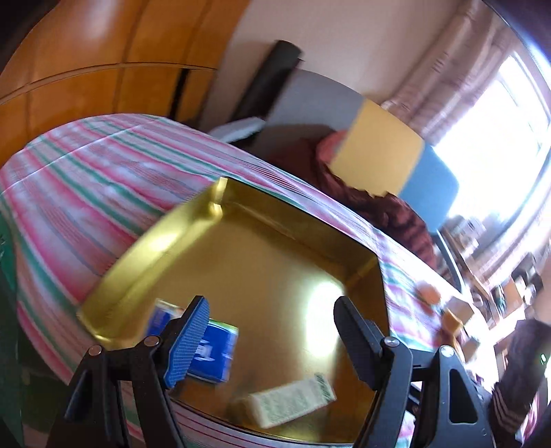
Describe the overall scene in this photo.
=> A gold-coloured open box or tray holding two small packs rests on a striped cloth, with black gripper fingers reaching in from the bottom edge. Behind it are a curved wooden panel, cushion-like shapes in grey, yellow and blue, and a dark reddish-brown bundle of fabric. Bright light comes in on the right beside a curtain, with assorted clutter below it.
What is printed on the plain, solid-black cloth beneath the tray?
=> The cloth isn't black; it has multicoloured stripes.
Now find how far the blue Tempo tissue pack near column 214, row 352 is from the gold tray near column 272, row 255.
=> Looks like 16.6 centimeters.
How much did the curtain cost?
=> The photo can't tell us that.
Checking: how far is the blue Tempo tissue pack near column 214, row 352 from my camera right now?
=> I'd estimate 14.7 centimeters.
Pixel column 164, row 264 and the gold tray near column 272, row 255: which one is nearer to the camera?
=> Pixel column 164, row 264, it seems.
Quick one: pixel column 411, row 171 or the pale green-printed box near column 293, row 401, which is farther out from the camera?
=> My answer is pixel column 411, row 171.
